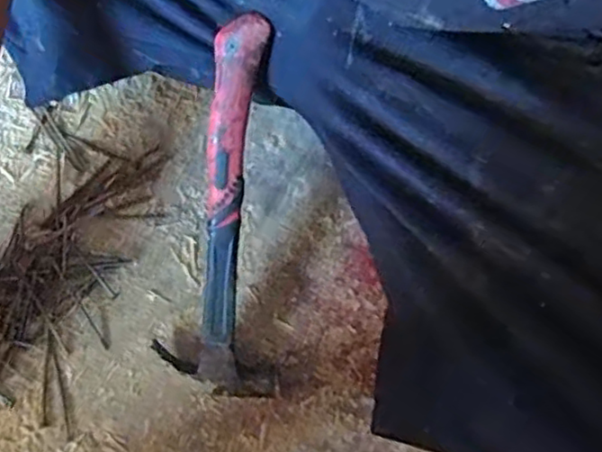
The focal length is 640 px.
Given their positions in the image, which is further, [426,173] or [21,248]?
[21,248]

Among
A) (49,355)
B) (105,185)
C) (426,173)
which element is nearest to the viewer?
(426,173)

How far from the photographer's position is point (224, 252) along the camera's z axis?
476mm

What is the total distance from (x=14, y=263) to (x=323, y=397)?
275 millimetres

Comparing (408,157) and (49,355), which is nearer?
(408,157)

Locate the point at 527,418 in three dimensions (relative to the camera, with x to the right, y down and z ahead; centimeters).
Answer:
(10.5, 9.3, 34.4)

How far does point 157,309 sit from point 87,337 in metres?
0.062

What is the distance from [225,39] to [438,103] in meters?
0.150

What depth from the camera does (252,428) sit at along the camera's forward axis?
0.507m

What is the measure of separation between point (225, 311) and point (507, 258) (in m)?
0.213

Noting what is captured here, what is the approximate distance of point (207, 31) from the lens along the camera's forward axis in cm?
48.4

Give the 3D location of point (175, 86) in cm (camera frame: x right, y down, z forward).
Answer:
(-11.6, -12.8, 57.4)

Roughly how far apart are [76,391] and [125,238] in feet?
0.435

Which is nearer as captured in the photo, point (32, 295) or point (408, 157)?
point (408, 157)

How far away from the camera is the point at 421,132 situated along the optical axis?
39.1cm

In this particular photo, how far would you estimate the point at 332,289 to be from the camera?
1.827 ft

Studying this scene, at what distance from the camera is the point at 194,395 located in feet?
1.657

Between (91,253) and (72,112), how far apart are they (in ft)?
0.438

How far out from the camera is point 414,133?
1.288ft

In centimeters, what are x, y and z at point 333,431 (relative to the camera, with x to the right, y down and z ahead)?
(2.1, 16.2, 52.2)

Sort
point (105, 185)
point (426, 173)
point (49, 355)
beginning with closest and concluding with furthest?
point (426, 173) → point (49, 355) → point (105, 185)

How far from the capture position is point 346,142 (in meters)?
0.424

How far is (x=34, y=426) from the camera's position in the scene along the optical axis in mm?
466
